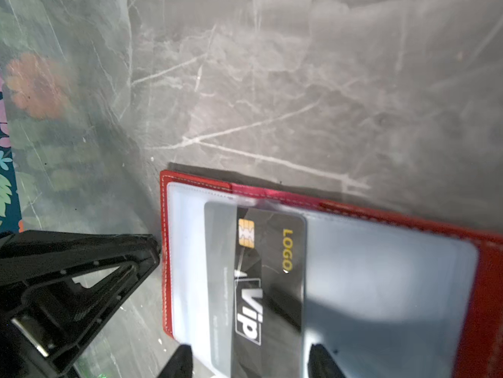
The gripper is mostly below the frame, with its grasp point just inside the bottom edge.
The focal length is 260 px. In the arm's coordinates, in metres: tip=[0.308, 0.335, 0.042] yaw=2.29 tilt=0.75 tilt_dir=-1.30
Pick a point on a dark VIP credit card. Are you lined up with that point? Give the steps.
Dark VIP credit card: at (260, 333)
Spot straight below the gripper: (278, 328)
Gap right in the picture ≈ -0.010 m
Gap up in the picture ≈ -0.006 m
Picture right, in the arm's axes = (cos(yaw), sin(yaw)) = (cos(2.29), sin(2.29)) = (-0.659, 0.752)
Picture up, in the arm's axes = (-sin(yaw), cos(yaw)) = (-0.752, -0.659)
Move = gap right × picture right + gap up × picture up = -0.010 × (-0.659, 0.752) + (-0.006) × (-0.752, -0.659) = (0.011, -0.004) m
Target = tip + move = (0.308, 0.335) + (0.011, -0.004) = (0.319, 0.331) m
Length of the move = √(0.011² + (-0.004)²) = 0.012 m
Lined up (within 0.02 m)? 0.012 < 0.02, so yes
